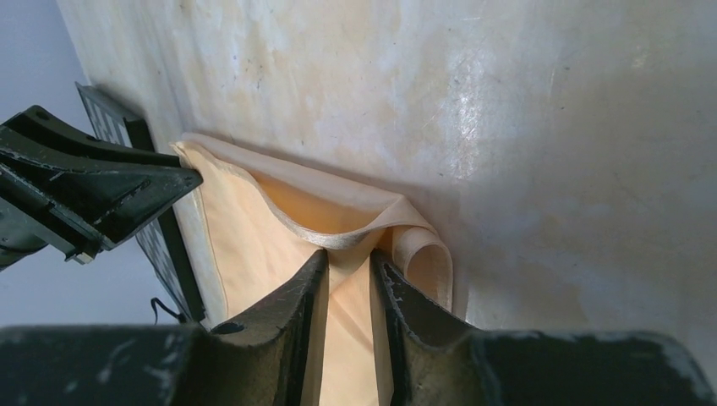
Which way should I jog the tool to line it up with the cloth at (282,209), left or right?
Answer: left
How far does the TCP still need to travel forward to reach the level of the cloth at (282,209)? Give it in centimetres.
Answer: 2.8
